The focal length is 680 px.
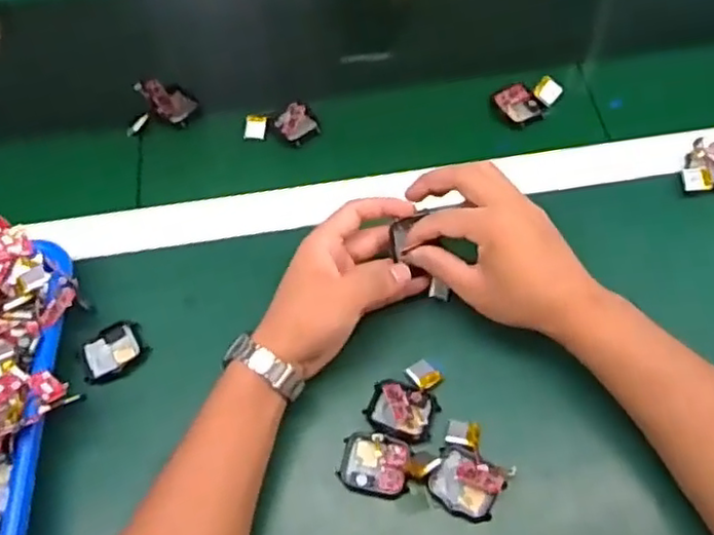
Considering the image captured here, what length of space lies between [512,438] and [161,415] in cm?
27.4

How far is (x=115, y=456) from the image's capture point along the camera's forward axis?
532 millimetres

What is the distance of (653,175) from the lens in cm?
55.2

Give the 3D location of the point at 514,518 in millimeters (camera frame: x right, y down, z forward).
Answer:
(101, 160, 434)

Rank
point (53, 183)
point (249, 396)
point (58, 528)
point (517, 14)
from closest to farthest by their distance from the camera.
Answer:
point (249, 396) → point (58, 528) → point (53, 183) → point (517, 14)

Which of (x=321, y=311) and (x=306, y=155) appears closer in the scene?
(x=321, y=311)

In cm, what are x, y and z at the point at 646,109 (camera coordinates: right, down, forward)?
(50.4, -27.5, 115.2)

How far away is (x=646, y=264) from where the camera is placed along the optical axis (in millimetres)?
573

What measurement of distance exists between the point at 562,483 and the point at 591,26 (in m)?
0.808

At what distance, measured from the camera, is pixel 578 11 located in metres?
1.019

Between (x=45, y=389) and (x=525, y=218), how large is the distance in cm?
33.6

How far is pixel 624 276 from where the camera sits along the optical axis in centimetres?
58.7

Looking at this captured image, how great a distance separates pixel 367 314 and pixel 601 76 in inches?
32.34

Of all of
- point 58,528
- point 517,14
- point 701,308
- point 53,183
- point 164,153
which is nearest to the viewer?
point 58,528

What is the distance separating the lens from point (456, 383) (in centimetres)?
48.3

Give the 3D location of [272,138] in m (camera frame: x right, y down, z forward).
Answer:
(-0.073, -0.114, 0.604)

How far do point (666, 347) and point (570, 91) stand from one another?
0.274 meters

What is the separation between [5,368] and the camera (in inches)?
18.94

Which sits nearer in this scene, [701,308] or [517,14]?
[701,308]

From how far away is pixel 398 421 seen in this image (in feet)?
1.517

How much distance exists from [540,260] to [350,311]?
133 millimetres

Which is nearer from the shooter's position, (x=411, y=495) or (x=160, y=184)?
(x=411, y=495)

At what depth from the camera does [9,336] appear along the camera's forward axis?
492 mm
